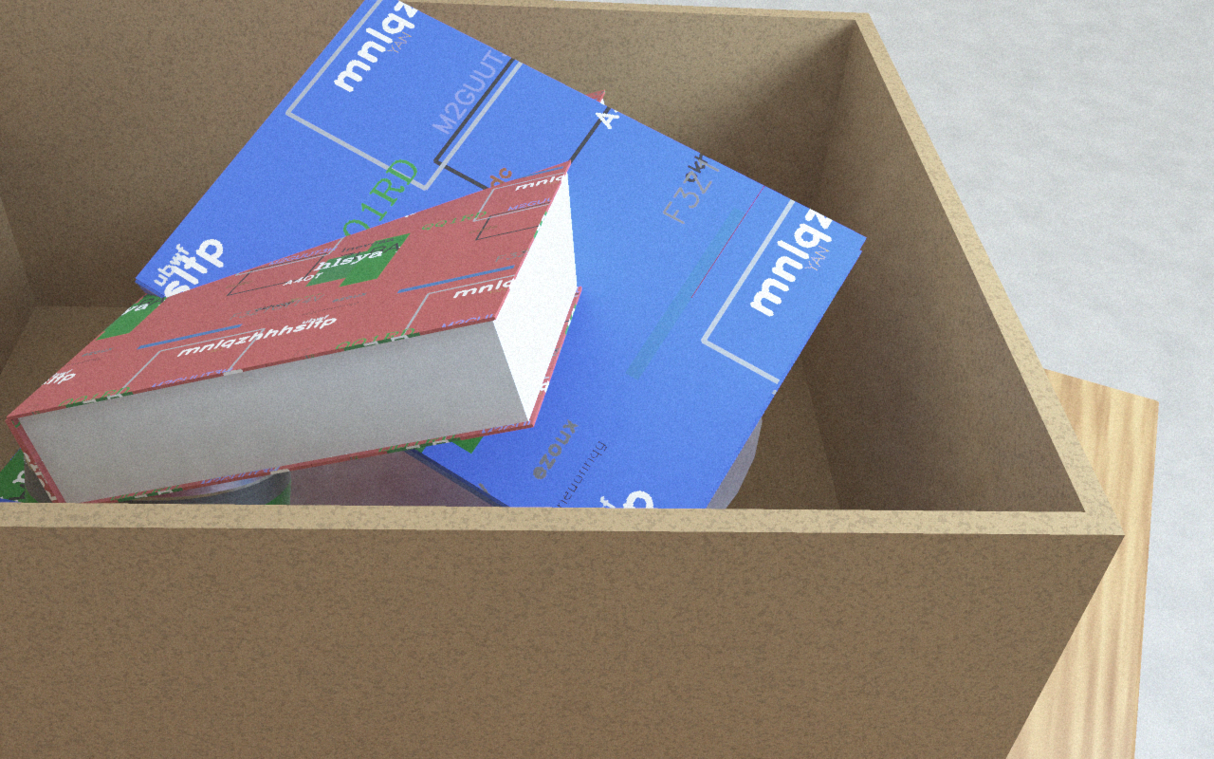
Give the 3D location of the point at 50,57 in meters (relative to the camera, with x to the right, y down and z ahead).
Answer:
(-0.238, -0.138, 0.502)

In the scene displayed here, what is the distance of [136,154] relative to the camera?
53.5 cm

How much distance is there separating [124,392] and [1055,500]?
0.25m

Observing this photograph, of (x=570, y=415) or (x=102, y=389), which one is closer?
(x=102, y=389)

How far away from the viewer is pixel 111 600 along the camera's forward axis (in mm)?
288

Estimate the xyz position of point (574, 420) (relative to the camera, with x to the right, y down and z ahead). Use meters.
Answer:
(-0.010, 0.013, 0.370)

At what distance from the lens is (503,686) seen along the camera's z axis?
32.0 centimetres

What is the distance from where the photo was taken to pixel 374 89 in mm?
418

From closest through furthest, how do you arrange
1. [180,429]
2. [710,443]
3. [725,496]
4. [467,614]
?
[467,614], [180,429], [710,443], [725,496]

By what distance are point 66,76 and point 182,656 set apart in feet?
1.03

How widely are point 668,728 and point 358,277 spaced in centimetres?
16.1

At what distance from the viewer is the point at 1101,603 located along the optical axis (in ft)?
1.61

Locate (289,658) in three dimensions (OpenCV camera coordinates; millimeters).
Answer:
(-83, 73, 307)

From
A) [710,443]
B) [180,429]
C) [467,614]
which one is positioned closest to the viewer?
[467,614]

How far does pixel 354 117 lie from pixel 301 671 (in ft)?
0.65

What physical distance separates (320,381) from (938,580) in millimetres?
169

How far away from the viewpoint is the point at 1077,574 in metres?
0.30

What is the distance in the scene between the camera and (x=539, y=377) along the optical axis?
0.33 m

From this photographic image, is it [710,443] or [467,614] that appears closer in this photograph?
[467,614]

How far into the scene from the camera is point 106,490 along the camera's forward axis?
0.34m

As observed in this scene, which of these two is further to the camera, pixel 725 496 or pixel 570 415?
pixel 725 496

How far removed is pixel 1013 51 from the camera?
2410 millimetres

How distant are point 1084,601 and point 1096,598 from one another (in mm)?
207
